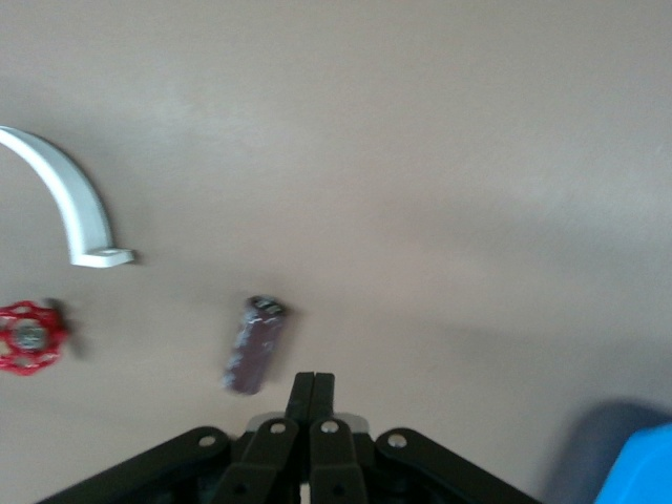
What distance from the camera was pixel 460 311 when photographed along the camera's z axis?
276 mm

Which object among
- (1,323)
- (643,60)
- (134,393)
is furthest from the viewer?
(134,393)

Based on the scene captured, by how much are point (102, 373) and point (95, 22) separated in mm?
247

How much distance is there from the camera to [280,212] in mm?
274

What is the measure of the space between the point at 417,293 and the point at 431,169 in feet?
0.27

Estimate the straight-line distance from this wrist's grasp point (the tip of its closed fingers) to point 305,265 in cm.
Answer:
12.9

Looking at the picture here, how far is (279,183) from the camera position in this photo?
270 mm

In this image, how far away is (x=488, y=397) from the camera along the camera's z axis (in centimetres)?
28.6

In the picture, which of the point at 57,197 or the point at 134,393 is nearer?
the point at 57,197

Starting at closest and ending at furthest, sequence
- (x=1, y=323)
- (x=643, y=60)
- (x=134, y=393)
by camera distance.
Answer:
(x=643, y=60) < (x=1, y=323) < (x=134, y=393)

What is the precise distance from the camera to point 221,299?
0.29 metres

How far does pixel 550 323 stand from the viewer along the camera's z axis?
0.892ft

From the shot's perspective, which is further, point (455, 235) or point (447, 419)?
point (447, 419)

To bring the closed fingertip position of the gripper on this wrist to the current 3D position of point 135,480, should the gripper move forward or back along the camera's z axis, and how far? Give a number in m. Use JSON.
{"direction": "back", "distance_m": 0.071}

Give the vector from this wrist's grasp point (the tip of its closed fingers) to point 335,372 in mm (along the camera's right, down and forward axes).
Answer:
(8, 21, 129)

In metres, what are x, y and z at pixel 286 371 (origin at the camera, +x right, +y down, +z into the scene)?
(-0.039, 0.084, 0.296)

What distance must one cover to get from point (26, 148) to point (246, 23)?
6.31 inches

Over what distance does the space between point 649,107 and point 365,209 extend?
7.10 inches

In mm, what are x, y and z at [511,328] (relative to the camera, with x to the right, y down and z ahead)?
(117, 49, 275)

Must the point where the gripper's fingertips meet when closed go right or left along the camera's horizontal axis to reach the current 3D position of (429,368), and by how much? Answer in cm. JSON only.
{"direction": "right", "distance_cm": 7.4}

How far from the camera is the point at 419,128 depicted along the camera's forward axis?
0.840 feet

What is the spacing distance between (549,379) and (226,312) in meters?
0.23

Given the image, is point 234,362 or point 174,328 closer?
point 234,362

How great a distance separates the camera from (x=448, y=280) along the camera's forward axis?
0.895ft

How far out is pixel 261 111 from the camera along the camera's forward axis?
26.3 cm

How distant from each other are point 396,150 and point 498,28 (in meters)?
0.09

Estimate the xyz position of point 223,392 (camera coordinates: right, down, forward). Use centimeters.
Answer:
(-8.7, 10.2, 30.4)
